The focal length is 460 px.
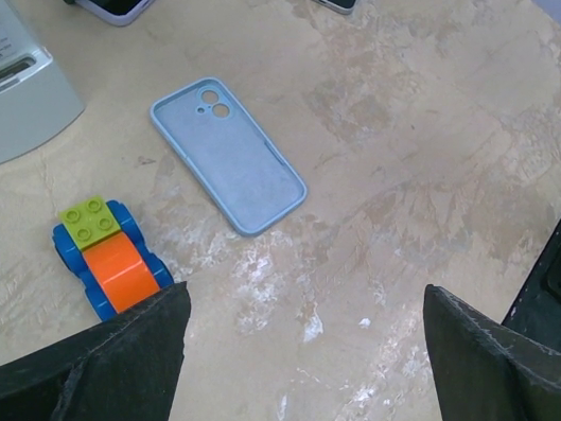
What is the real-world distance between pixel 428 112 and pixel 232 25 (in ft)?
0.753

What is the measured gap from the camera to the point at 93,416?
0.300 feet

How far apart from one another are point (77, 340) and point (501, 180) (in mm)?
479

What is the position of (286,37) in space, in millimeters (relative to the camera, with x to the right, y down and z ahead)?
(8, -185, 493)

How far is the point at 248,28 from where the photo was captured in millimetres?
488

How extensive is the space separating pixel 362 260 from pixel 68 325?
0.798 feet

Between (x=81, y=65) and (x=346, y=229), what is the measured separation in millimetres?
283

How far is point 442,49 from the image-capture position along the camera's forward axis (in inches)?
21.07

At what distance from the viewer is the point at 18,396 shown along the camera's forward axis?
7.2cm

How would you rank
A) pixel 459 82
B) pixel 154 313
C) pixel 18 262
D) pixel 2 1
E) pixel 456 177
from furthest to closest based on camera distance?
pixel 459 82
pixel 456 177
pixel 18 262
pixel 2 1
pixel 154 313

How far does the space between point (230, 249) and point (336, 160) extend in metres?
0.138

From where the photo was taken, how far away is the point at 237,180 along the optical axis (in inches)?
16.43

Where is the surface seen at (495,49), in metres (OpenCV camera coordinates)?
(0.274, -0.205, 0.554)

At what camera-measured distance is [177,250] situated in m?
0.388

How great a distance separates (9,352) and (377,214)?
12.43 inches

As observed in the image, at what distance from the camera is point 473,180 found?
0.472 meters

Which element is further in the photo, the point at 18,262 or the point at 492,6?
the point at 492,6

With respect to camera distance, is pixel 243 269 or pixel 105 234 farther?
pixel 243 269

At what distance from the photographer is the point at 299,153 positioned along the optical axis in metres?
0.444

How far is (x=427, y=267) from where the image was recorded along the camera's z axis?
42.6 centimetres

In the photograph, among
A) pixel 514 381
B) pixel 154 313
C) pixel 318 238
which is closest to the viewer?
pixel 514 381

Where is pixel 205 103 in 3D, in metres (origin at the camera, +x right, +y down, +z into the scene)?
(-0.069, -0.101, 0.441)

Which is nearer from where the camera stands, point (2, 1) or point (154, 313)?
point (154, 313)
